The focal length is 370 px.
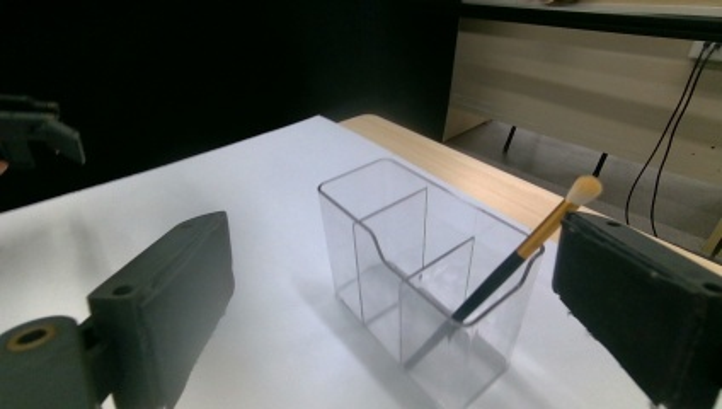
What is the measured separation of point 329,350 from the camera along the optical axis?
254 mm

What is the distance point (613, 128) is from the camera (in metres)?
1.215

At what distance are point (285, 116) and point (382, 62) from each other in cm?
36.3

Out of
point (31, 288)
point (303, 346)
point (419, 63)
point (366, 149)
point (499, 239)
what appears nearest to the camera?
point (499, 239)

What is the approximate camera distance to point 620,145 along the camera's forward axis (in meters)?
1.220

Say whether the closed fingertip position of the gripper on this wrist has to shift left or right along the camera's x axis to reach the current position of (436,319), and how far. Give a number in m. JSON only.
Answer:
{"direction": "right", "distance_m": 0.027}

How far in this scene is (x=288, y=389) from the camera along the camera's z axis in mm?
233

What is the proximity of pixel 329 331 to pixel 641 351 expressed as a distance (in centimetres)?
22.3

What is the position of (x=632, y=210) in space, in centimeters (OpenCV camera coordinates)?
(101.8, 2.5, 137.2)

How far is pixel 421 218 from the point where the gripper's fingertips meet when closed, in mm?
142

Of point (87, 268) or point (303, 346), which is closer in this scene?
point (303, 346)

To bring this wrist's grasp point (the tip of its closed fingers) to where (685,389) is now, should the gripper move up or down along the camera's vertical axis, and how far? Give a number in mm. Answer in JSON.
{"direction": "down", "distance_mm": 24}

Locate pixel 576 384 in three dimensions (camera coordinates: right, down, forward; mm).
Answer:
(131, 109, 222)

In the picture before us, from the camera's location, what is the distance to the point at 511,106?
1471 millimetres

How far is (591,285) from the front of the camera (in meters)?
0.078

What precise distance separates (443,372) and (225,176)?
0.374 metres

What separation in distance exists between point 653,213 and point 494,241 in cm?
146.2

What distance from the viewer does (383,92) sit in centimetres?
119.2

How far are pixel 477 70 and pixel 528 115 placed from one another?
0.925ft

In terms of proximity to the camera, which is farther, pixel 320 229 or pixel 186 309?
pixel 320 229

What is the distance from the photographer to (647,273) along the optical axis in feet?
0.206

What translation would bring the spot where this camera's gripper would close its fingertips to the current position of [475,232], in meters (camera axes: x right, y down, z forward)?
(0.059, 0.010, 0.106)

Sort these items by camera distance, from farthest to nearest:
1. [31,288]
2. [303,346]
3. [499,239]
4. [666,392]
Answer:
[31,288]
[303,346]
[499,239]
[666,392]

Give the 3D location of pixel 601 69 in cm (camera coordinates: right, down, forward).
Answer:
(77.2, -43.1, 117.3)

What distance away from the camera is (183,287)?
0.065 m

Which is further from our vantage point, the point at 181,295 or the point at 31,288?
the point at 31,288

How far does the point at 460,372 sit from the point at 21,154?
37.1 centimetres
